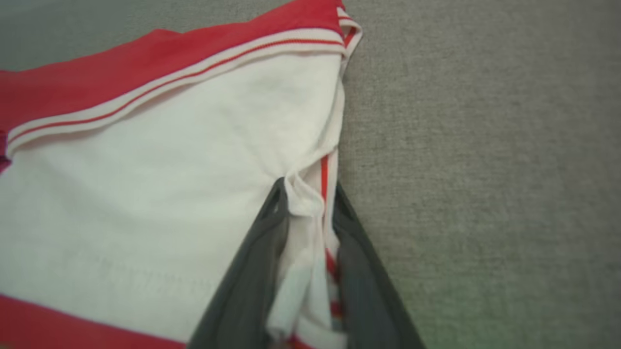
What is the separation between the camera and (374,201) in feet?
0.29

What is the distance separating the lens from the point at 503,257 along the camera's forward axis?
0.251 ft

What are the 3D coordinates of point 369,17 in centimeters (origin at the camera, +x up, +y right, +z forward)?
(9.0, 3.5, 13.7)

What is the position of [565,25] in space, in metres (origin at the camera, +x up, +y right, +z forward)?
(0.078, 0.139, 0.118)

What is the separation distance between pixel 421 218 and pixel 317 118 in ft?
0.18

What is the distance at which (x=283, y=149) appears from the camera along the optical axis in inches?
3.74

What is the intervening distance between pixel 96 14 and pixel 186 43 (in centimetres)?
17.1

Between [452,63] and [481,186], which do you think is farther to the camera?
[452,63]

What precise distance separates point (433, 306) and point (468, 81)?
0.317 feet

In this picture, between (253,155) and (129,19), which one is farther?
(129,19)

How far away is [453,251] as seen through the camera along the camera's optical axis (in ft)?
0.26

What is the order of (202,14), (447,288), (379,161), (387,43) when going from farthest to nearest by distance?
(202,14), (387,43), (379,161), (447,288)

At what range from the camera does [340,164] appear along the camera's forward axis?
0.312 feet

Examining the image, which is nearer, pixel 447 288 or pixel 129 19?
pixel 447 288

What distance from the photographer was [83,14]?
214 millimetres

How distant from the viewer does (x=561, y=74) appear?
0.10m

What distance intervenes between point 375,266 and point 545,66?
12.8cm

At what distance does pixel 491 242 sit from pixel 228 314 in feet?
0.28

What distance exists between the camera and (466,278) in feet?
0.25

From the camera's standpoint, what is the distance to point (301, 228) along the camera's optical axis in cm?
8.2

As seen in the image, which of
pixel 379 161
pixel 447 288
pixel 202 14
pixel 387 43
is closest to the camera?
pixel 447 288

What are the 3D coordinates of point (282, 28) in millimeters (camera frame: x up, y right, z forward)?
(66, -12, 109)

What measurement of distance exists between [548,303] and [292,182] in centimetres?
9.2
